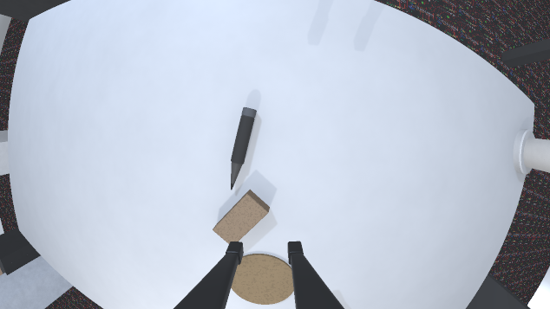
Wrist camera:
- lens-to-box near 241,217 distance: 244 mm.
- the coaster near 263,280 camera range: 272 mm.
- the marker near 241,142 z-depth: 238 mm.
- pixel 384,262 camera range: 263 mm.
